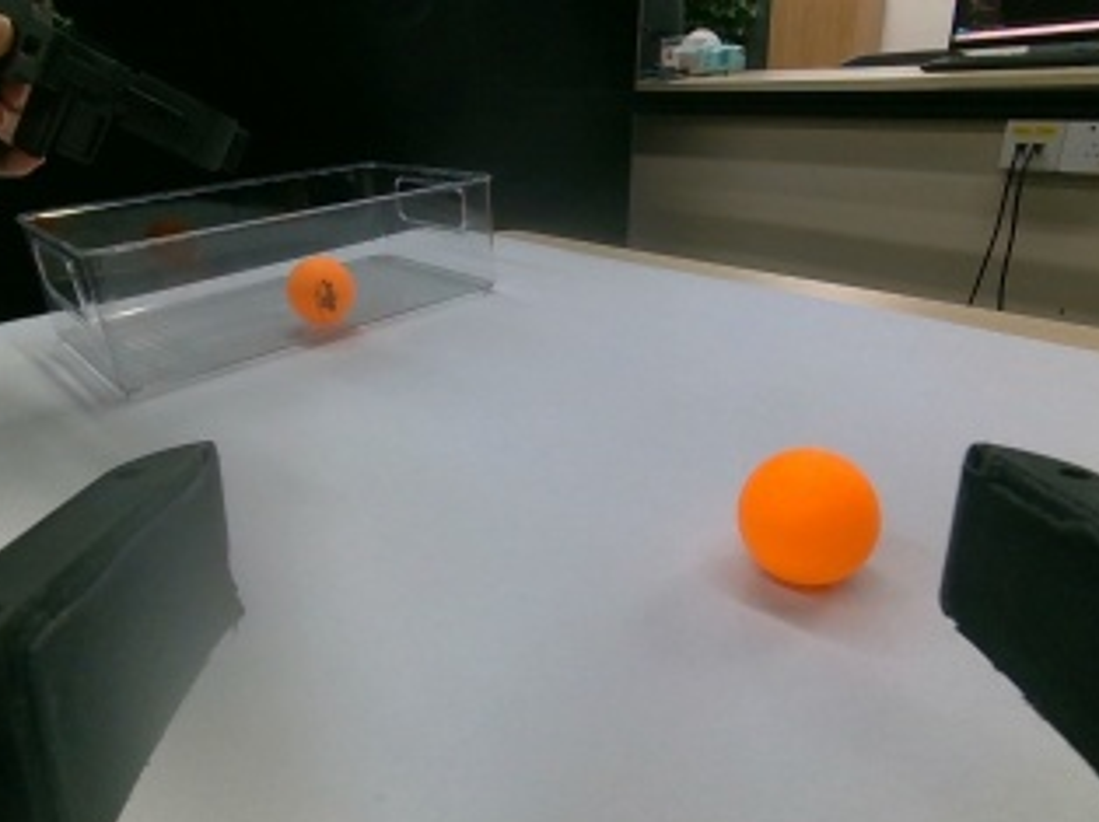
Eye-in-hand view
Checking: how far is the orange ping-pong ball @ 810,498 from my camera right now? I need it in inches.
Estimated at 8.2 inches.
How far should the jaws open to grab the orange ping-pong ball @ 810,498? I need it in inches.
Just about 1.5 inches.
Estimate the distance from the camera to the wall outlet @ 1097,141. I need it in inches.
The wall outlet @ 1097,141 sits about 45.9 inches away.
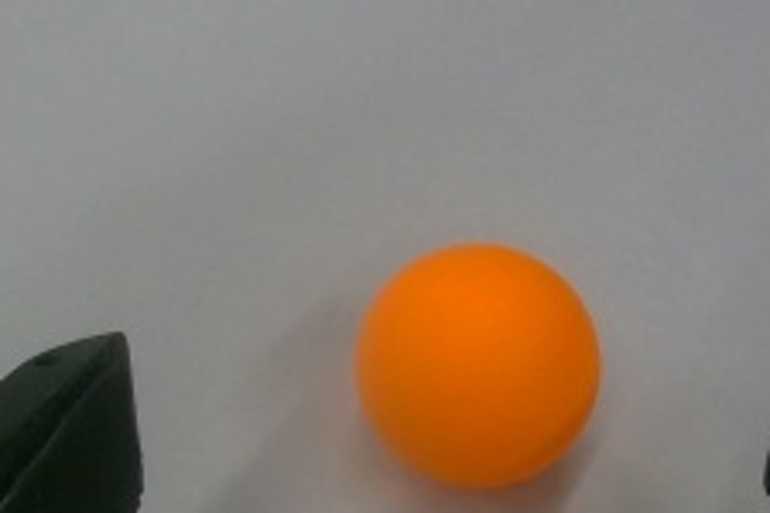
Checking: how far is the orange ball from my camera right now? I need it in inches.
Estimated at 4.2 inches.
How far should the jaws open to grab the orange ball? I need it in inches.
Just about 1.5 inches.
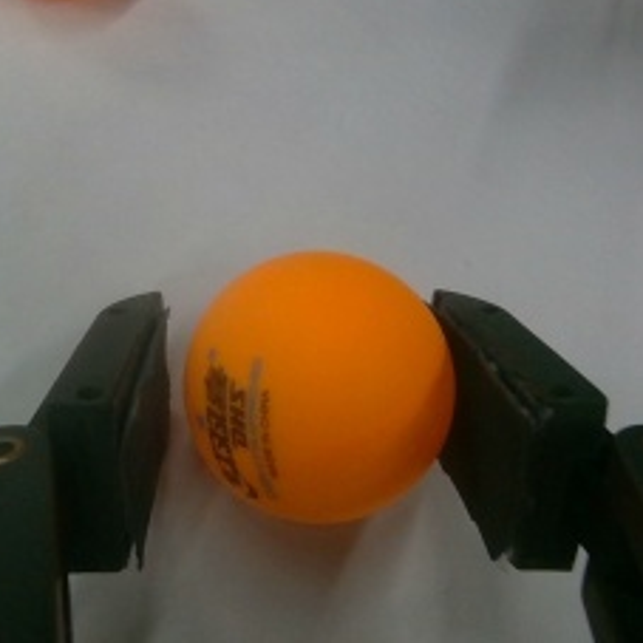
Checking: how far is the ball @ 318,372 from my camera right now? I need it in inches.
Estimated at 2.6 inches.
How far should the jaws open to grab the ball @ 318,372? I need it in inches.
Just about 1.3 inches.
